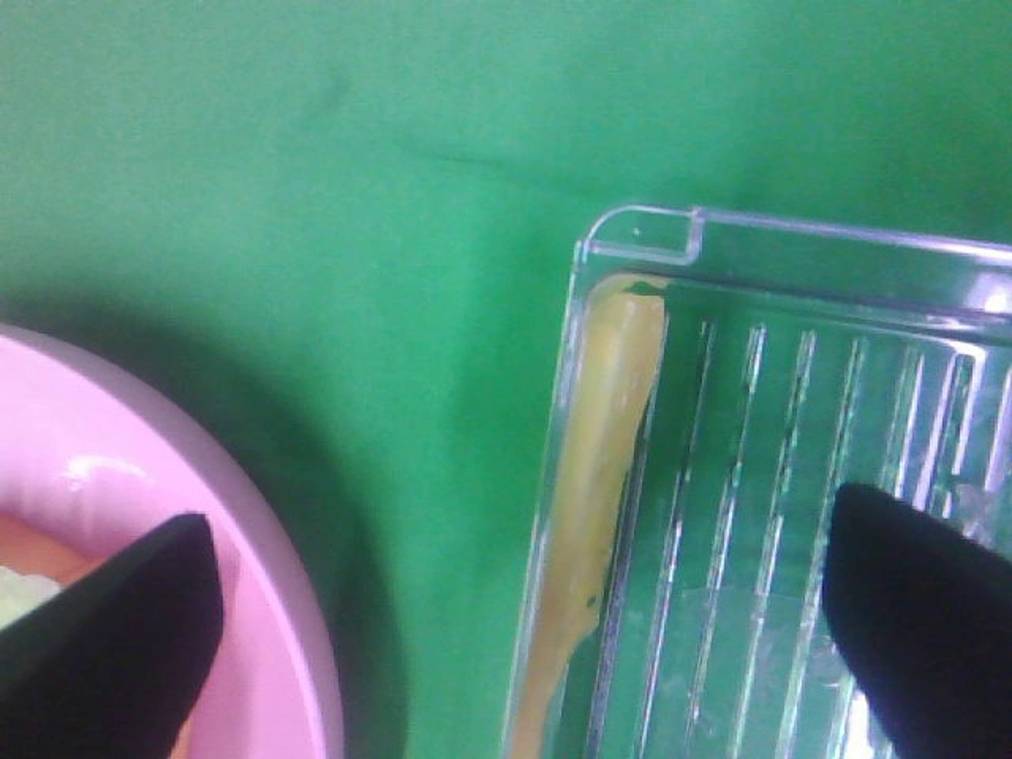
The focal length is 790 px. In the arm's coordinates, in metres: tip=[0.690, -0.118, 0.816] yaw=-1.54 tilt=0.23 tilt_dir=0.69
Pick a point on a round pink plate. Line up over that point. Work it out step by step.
Round pink plate: pixel (103, 459)
Going straight down, the gripper lands at: (544, 421)
Offset right in the image ≈ -0.119 m
Offset up in the image ≈ -0.015 m
Image right, in the arm's axes = (cos(yaw), sin(yaw)) = (cos(-1.54), sin(-1.54)) = (0.031, -1.000)
Image up, in the arm's axes = (-sin(yaw), cos(yaw)) = (1.000, 0.031)
Move = offset right * image right + offset up * image up = -0.119 * (0.031, -1.000) + (-0.015) * (1.000, 0.031) = (-0.019, 0.119) m
Goal = tip + move = (0.690, -0.118) + (-0.019, 0.119) = (0.671, 0.001) m
Distance to move = sqrt((-0.019)^2 + 0.119^2) = 0.121 m
Lined up before the move (within 0.02 m)? 0.121 >= 0.02, so no
